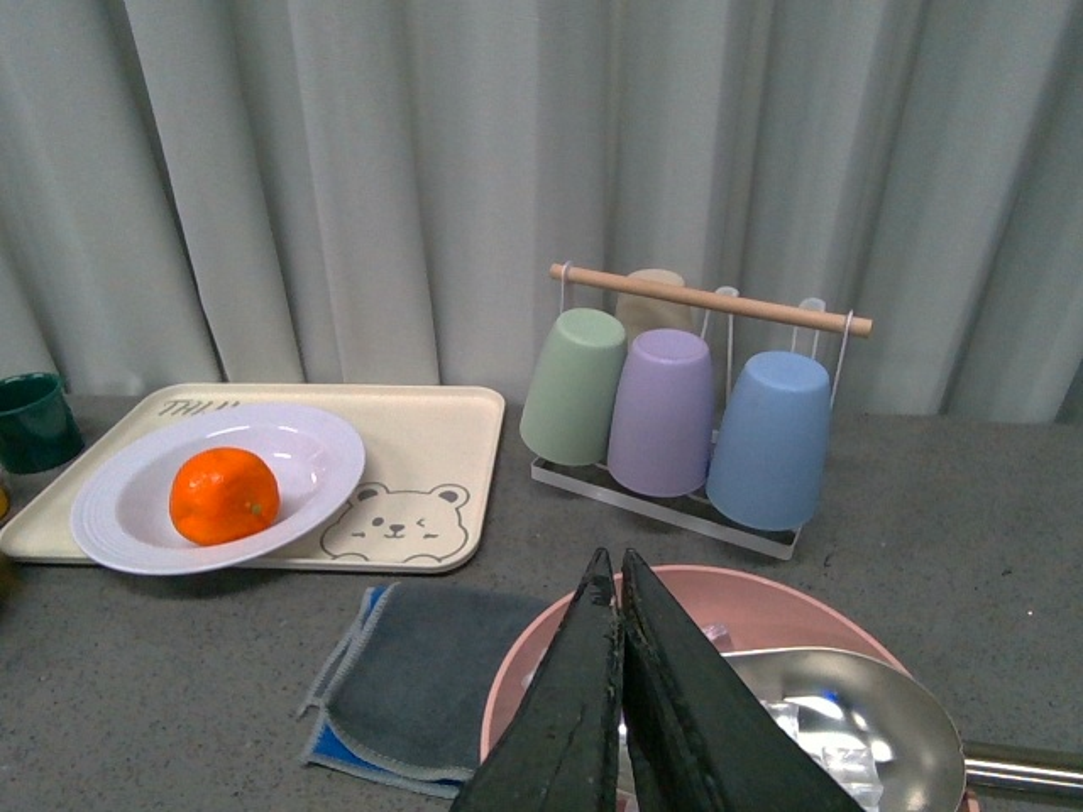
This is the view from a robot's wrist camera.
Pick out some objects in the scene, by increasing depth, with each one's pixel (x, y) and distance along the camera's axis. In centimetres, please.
1. metal ladle: [923, 762]; 27.3 cm
2. pink bowl: [757, 611]; 35.9 cm
3. dark gray cloth: [401, 699]; 39.8 cm
4. blue cup: [769, 459]; 44.6 cm
5. purple cup: [659, 445]; 47.9 cm
6. orange fruit: [220, 494]; 49.4 cm
7. green cup: [567, 415]; 51.4 cm
8. white plate: [119, 518]; 52.3 cm
9. cup drying rack: [694, 511]; 53.7 cm
10. beige cup: [638, 315]; 57.4 cm
11. beige bear tray: [418, 503]; 57.6 cm
12. green cup: [39, 432]; 62.0 cm

